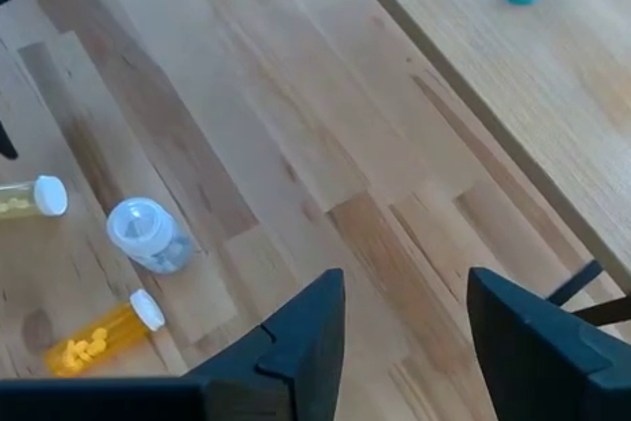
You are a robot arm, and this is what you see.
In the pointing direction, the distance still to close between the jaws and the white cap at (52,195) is 0.182 meters.
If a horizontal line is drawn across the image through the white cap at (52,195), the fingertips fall below it.
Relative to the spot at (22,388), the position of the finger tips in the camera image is higher.
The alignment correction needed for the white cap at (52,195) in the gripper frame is 0.228 meters left and 0.039 meters down.
